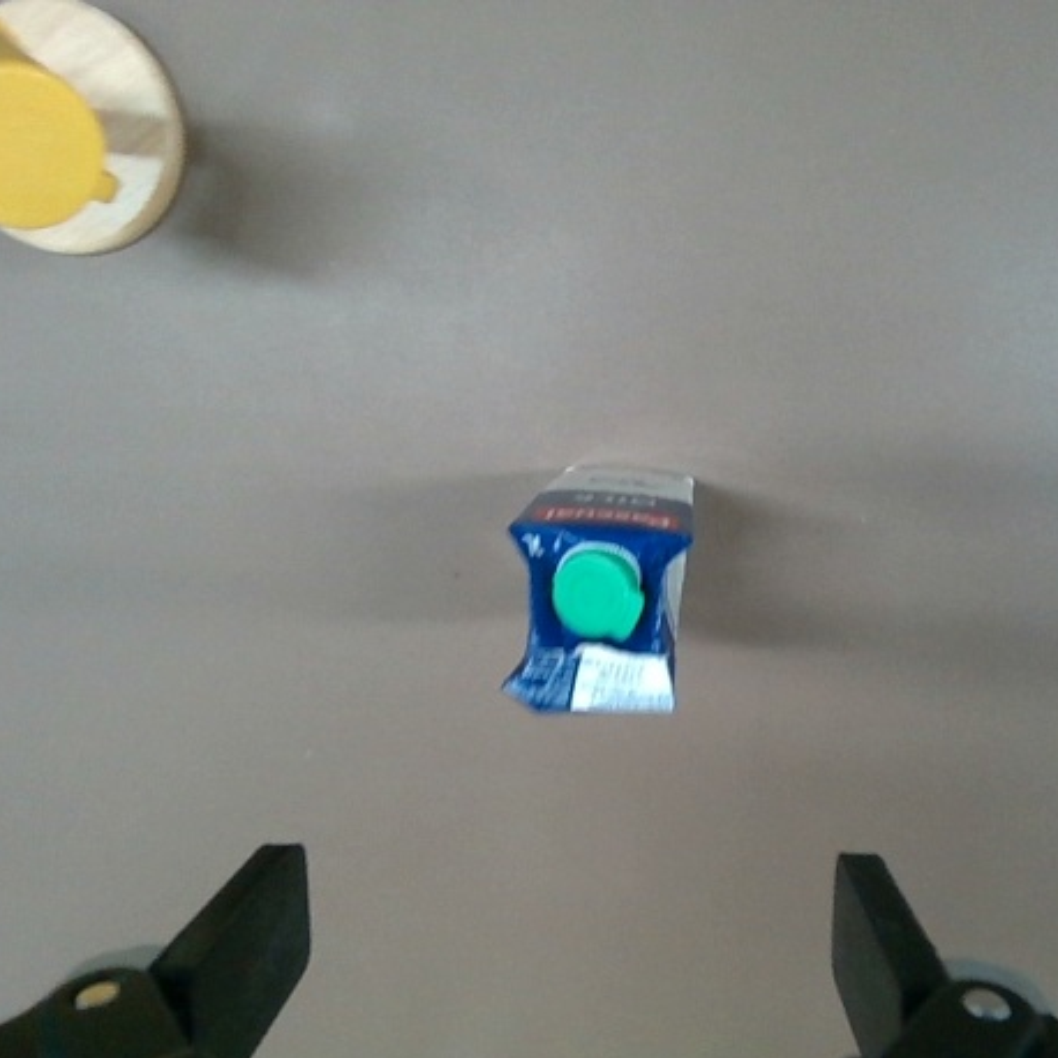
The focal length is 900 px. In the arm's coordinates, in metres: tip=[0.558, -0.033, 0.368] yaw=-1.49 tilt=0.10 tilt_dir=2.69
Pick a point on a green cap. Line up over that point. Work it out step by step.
Green cap: pixel (599, 583)
Spot straight below the gripper: (625, 647)
Gap right in the picture ≈ -0.009 m
Gap up in the picture ≈ 0.025 m
Picture right, in the arm's axes = (cos(yaw), sin(yaw)) = (cos(-1.49), sin(-1.49)) = (0.081, -0.997)
Picture up, in the arm's axes = (-sin(yaw), cos(yaw)) = (0.997, 0.081)
Move = gap right * picture right + gap up * picture up = -0.009 * (0.081, -0.997) + 0.025 * (0.997, 0.081) = (0.024, 0.011) m
Target = tip + move = (0.558, -0.033) + (0.024, 0.011) = (0.582, -0.022) m
Distance to move = sqrt(0.024^2 + 0.011^2) = 0.026 m
Already lined up (within 0.02 m)? 0.026 >= 0.02, so no
